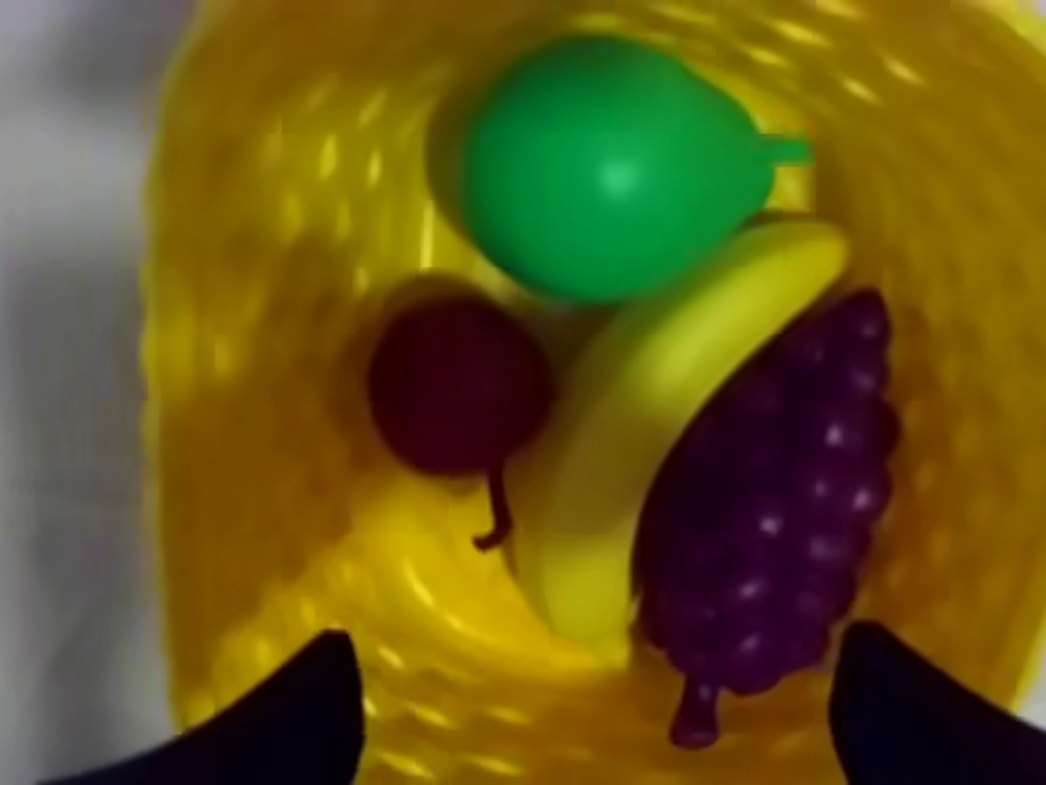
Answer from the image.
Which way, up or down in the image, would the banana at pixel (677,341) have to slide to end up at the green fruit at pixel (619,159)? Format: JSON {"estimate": "up"}
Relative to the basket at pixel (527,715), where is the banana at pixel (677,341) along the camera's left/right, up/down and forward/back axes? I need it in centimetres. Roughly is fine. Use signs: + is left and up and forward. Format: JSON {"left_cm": -4, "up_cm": 11, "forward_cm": -4}
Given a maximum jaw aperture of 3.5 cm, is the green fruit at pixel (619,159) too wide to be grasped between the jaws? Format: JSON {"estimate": true}
